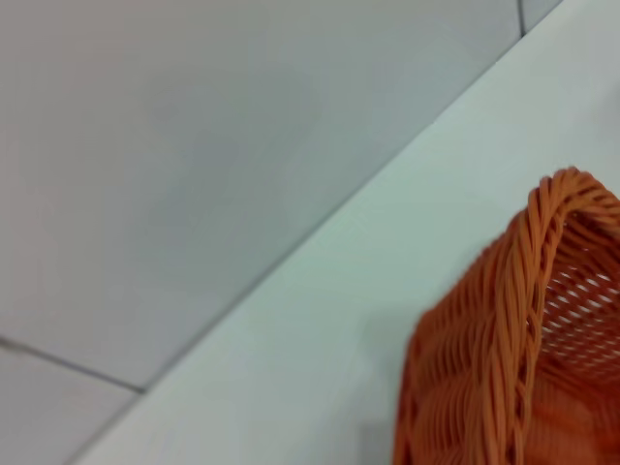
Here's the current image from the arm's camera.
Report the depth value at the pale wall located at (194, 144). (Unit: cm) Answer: 34.3
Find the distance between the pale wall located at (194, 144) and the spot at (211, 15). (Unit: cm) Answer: 7.5
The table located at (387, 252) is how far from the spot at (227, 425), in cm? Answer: 17.1
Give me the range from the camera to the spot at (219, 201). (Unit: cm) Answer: 38.4
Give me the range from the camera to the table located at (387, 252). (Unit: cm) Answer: 43.4
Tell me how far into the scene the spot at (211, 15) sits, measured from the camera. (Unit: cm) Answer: 29.9
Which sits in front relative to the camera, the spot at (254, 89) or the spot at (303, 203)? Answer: spot at (254, 89)
